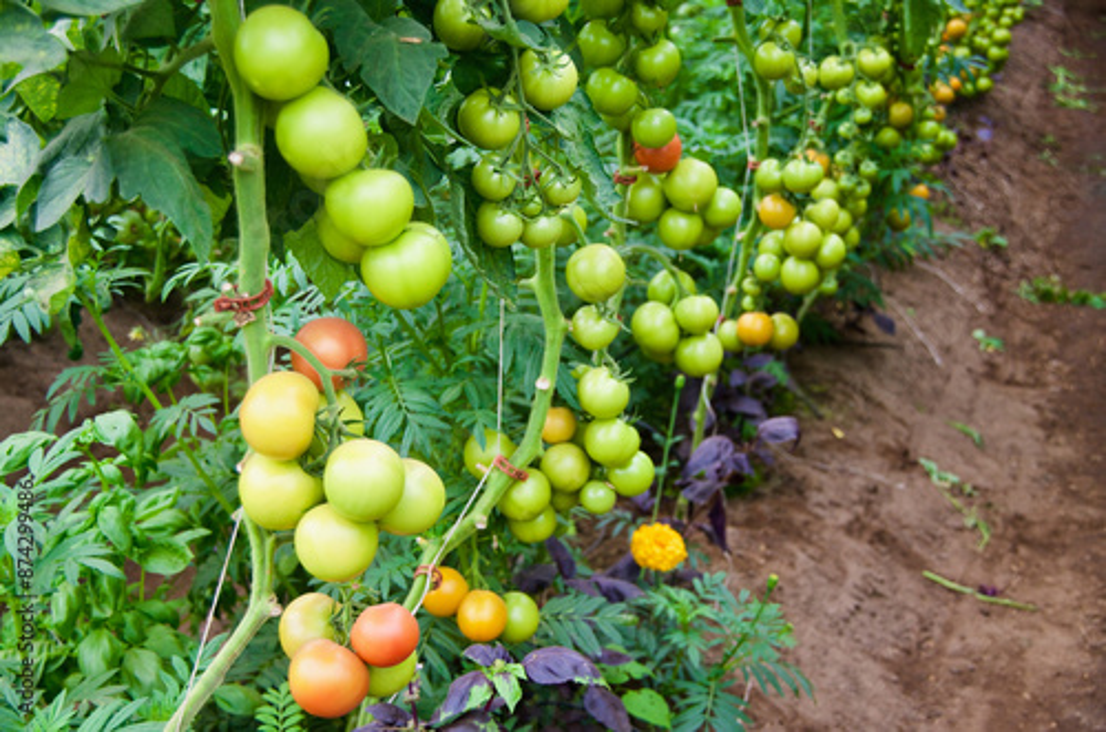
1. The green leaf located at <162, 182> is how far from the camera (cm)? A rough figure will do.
Estimated at 72 cm.
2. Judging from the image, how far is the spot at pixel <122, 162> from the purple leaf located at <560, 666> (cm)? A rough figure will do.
approx 56 cm
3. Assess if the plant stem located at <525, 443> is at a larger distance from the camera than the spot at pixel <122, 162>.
yes
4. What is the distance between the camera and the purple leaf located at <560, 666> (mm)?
Roughly 1025 mm from the viewpoint.
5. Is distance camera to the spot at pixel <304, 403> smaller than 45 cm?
no
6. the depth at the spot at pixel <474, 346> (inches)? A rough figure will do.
The camera is 50 in from the spot at pixel <474, 346>.
